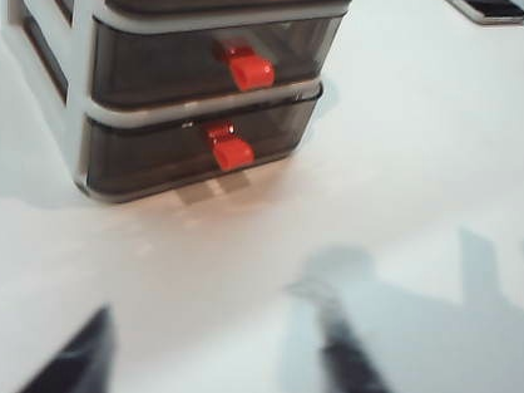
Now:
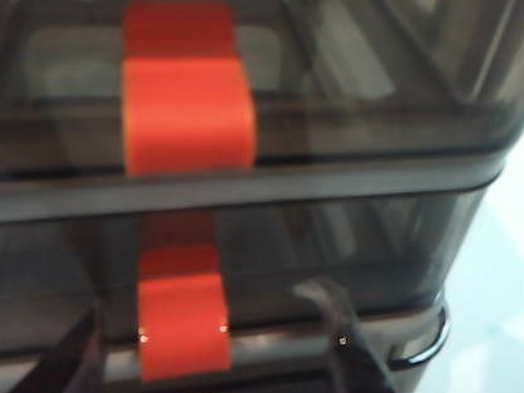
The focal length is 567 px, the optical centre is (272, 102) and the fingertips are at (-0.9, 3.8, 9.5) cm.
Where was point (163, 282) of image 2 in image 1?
[240, 57]
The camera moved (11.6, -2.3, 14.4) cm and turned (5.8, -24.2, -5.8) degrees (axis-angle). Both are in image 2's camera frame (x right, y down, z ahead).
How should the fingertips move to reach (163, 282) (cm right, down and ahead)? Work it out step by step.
In image 1: (240, 57)
Lens distortion: small
With the camera's turn undone = (240, 57) rotated by (-5.8, 24.2, 5.8) degrees = (491, 124)
Shift in x = 491 - 163 = 328 px
Pixels from centre = 491 - 272 = 219 px
Depth = (focal length * move right - pixels from centre * move ahead) / shift = (567 * 11.6 - 219 * 14.4) / 328 = (6577.2 - 3153.6) / 328 = 3423.6 / 328 = 10.4 cm
Right of the camera = (x - centre x) * depth / focal length = (163 - 272) * 10.4 / 567 = -2.0 cm
Down from the camera = (y - centre y) * depth / focal length = (282 - 102) * 10.4 / 567 = 3.3 cm
Offset = (right, down, depth) - fingertips = (-2.0, 3.3, 10.4) - (-0.9, 3.8, 9.5) = (-1.1, -0.5, 0.9) cm
Would closing now pinch that exact spot? maybe
